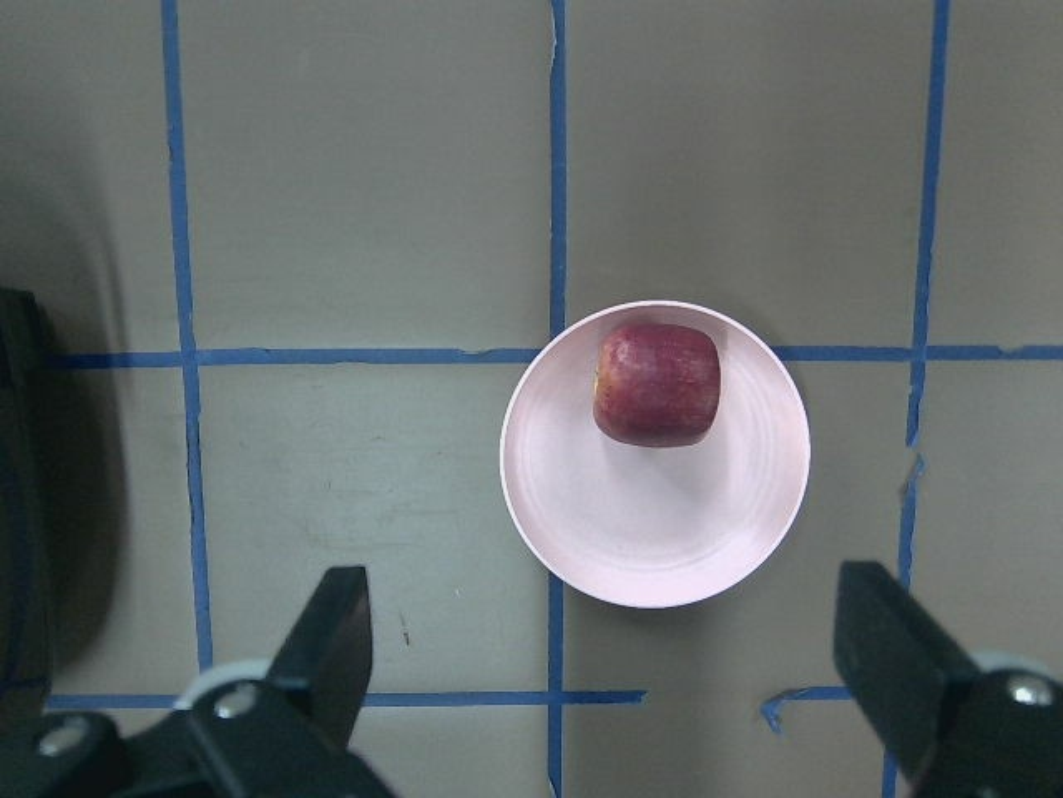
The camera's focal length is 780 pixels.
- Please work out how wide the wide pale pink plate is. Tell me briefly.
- I'd say 197 millimeters.
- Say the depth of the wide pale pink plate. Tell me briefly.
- 521 millimeters or so.
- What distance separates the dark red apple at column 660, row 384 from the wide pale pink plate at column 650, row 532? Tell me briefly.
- Roughly 132 millimeters.
